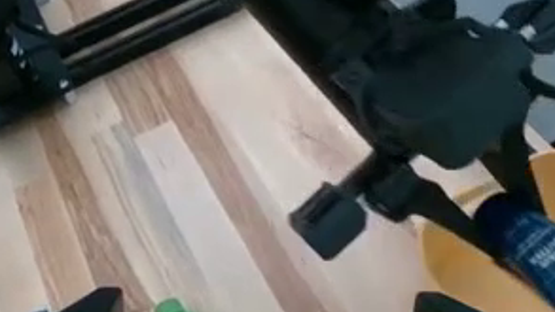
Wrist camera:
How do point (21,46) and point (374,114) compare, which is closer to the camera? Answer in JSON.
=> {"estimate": "point (374,114)"}
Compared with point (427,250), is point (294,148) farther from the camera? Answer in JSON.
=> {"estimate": true}
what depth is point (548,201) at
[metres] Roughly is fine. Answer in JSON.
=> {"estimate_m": 0.49}
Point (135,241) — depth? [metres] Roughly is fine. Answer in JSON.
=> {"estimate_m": 0.55}
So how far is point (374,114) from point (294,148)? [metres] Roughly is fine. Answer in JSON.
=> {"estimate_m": 0.28}
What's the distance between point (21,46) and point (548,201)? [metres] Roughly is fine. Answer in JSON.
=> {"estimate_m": 0.53}
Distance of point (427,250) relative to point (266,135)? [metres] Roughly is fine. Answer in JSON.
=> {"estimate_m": 0.22}
